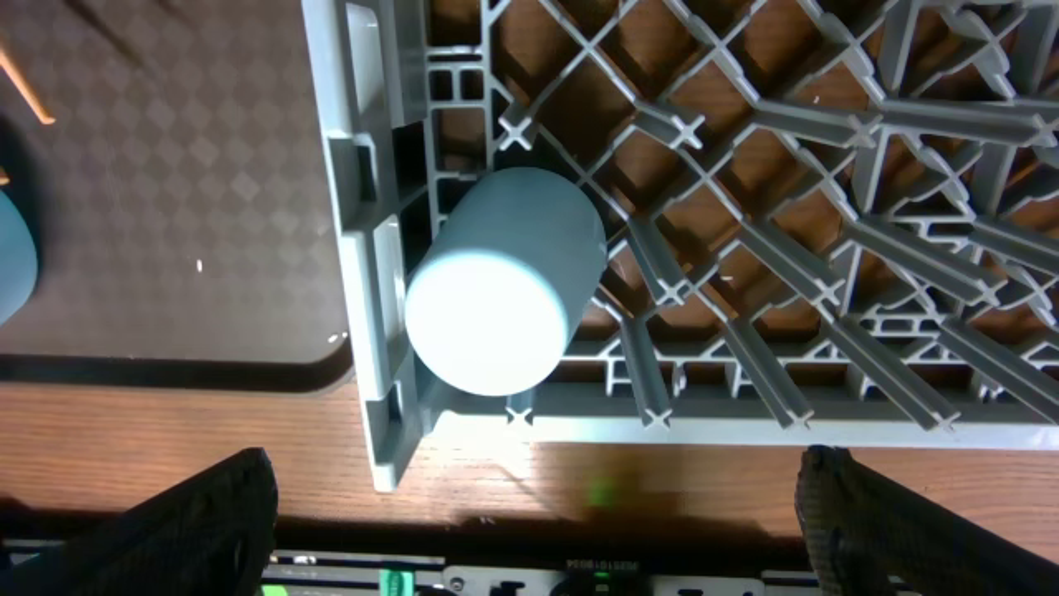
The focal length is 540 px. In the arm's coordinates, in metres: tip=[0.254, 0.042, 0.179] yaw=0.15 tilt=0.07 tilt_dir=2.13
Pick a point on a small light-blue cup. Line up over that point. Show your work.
Small light-blue cup: pixel (495, 290)
Where the gripper would land: (533, 311)
Gap right in the image ≈ -0.012 m
Gap up in the image ≈ 0.006 m
Image right, in the arm's axes = (cos(yaw), sin(yaw)) = (cos(0.15), sin(0.15)) = (0.989, 0.149)
Image up, in the arm's axes = (-sin(yaw), cos(yaw)) = (-0.149, 0.989)
Move = gap right × image right + gap up × image up = -0.012 × (0.989, 0.149) + 0.006 × (-0.149, 0.989) = (-0.013, 0.004) m
Target = tip + move = (0.254, 0.042) + (-0.013, 0.004) = (0.241, 0.046) m
Distance to move = √((-0.013)² + 0.004²) = 0.014 m
Lined up before the move (within 0.02 m)? 0.014 < 0.02, so yes
